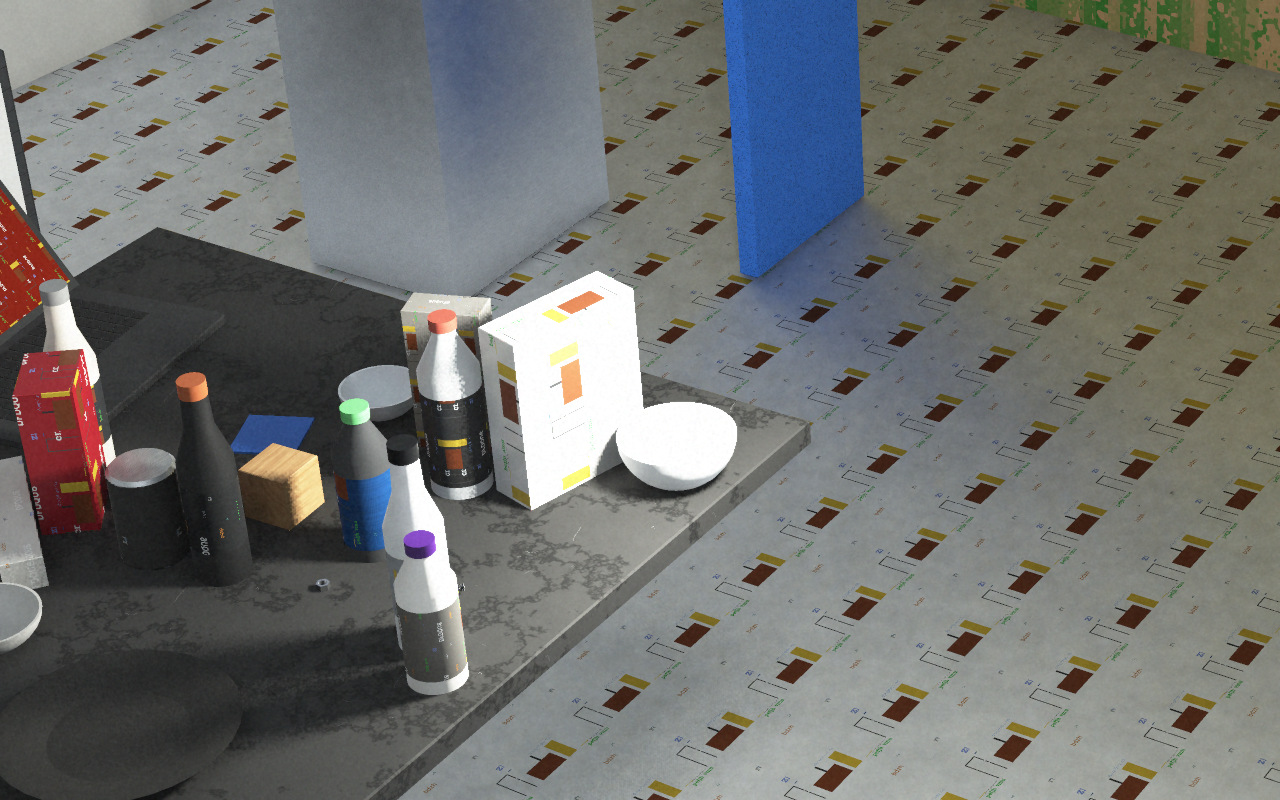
the block @ <281, 486> depth (from camera):
3.1 meters.
nearer to lens (pixel <638, 628> / the box @ <61, 441>):
The box @ <61, 441>.
the bottle @ <210, 491> depth estimate:
2.9 meters.
the tile @ <270, 433> distance from viewpoint:
3.3 meters.
pixel <603, 354> distance to camera:
3.1 meters.
pixel <490, 342> z-depth:
3.0 meters.
